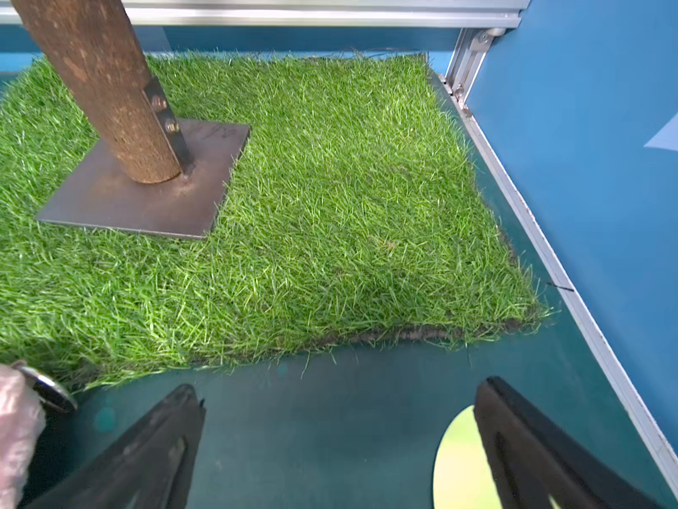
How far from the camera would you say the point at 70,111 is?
0.979 feet

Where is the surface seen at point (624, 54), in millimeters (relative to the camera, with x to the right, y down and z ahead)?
(244, -160, 246)

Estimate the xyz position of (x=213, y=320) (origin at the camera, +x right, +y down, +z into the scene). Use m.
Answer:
(-0.088, 0.043, 0.199)

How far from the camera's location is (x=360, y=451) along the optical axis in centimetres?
17.8

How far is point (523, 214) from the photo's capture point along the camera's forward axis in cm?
30.9

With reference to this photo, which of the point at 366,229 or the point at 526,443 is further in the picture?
the point at 366,229

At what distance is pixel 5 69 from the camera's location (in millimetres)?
339

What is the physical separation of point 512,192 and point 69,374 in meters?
0.44

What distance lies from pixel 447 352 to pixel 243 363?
0.477 ft

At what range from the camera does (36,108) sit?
29.5cm

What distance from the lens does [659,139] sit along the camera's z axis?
0.23m

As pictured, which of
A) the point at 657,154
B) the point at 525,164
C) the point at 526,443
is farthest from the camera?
the point at 525,164

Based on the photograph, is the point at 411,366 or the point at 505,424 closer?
the point at 505,424

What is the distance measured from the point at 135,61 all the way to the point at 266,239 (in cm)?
14.9

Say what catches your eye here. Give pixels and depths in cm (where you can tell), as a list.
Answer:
- metal ring [43, 390]
- brown metal base plate [122, 193]: 24.6 cm

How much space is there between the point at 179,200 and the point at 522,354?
300 mm

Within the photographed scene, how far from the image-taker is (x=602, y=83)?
0.861 ft

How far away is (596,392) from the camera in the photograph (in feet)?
0.68
